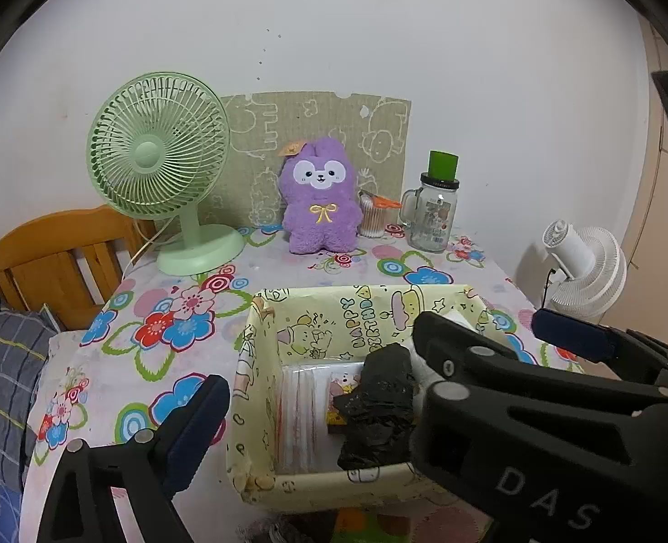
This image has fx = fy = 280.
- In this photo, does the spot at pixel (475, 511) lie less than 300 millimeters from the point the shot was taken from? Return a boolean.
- True
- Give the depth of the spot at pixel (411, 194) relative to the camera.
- 506 millimeters
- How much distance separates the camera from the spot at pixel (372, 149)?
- 533 millimeters
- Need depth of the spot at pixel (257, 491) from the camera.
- 91 millimeters
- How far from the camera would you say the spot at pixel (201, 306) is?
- 350 millimeters
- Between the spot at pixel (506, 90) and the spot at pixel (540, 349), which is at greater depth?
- The spot at pixel (506, 90)
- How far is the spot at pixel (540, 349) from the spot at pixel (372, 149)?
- 469 millimeters
